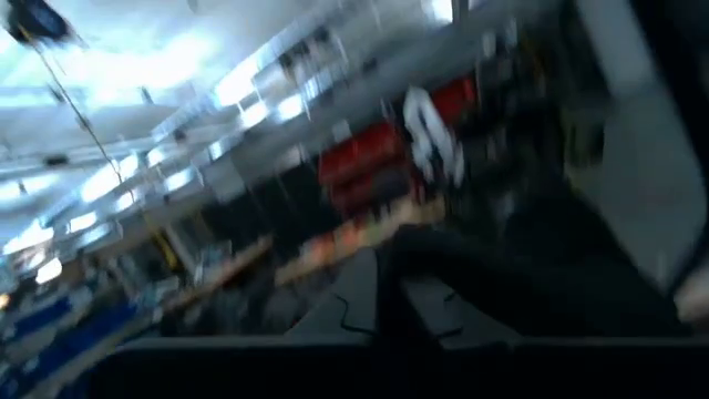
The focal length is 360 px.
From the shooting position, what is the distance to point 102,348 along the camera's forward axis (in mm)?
4023

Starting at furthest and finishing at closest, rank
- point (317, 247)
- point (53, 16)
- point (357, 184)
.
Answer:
point (357, 184) > point (317, 247) > point (53, 16)

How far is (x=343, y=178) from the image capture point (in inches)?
168.16

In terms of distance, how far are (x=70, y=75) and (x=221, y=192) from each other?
7.631ft

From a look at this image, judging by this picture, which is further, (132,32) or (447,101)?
(447,101)

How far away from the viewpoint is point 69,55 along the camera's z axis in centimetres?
250.1

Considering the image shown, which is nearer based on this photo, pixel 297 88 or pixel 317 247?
pixel 317 247

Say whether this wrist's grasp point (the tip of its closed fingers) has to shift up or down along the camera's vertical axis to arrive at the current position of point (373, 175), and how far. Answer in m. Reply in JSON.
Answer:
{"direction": "up", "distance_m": 0.337}

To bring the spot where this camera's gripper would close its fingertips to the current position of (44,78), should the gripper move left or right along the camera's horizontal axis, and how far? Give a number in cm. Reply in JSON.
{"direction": "left", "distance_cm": 227.0}

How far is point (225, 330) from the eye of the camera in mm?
3396

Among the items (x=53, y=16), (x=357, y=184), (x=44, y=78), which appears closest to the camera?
(x=53, y=16)

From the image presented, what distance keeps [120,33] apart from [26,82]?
74.3cm

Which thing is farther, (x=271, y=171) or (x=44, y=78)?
(x=271, y=171)

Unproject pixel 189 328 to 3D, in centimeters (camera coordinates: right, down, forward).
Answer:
(-162.0, 121.3, 344.9)

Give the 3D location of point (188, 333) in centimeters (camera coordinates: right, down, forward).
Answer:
(-161.0, 124.0, 340.5)

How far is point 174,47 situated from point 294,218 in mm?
2358

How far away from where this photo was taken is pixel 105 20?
2382mm

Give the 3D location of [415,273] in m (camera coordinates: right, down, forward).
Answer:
(0.014, 0.017, 0.086)

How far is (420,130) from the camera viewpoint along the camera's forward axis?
8.516ft

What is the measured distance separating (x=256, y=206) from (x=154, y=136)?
1455 mm

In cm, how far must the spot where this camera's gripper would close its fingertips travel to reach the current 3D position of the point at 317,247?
344.3

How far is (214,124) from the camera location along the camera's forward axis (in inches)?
170.30

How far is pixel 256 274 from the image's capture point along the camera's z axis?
13.070ft

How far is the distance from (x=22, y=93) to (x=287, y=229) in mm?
2851

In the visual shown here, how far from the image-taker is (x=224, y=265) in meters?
3.984

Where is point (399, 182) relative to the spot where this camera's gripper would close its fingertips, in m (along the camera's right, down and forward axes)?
(0.457, -0.252, 3.888)

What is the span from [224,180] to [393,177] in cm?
231.9
